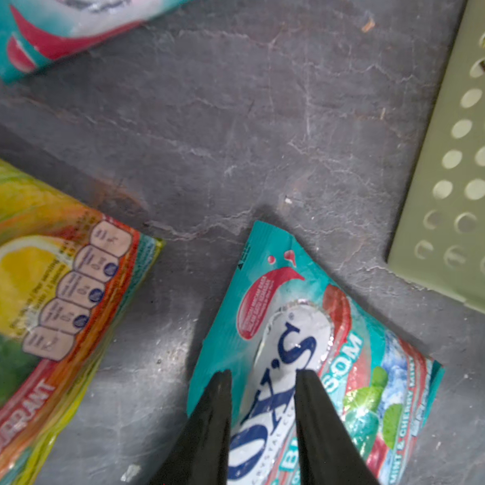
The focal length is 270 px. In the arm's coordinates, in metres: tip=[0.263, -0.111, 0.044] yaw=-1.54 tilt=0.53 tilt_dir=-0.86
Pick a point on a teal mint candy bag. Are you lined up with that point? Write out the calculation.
Teal mint candy bag: at (308, 327)
Where the gripper would land: (249, 372)
Gap right in the image ≈ 0.026 m
Gap up in the image ≈ 0.011 m
Image right, in the arm's axes = (cos(yaw), sin(yaw)) = (cos(-1.54), sin(-1.54)) = (0.031, -1.000)
Image up, in the arm's axes = (-sin(yaw), cos(yaw)) = (1.000, 0.031)
Move = gap right · image right + gap up · image up = 0.026 · (0.031, -1.000) + 0.011 · (1.000, 0.031) = (0.012, -0.026) m
Goal = tip + move = (0.263, -0.111) + (0.012, -0.026) = (0.275, -0.137) m
Length of the move = √(0.012² + (-0.026)²) = 0.029 m
Lined up (within 0.02 m)? 0.029 ≥ 0.02, so no
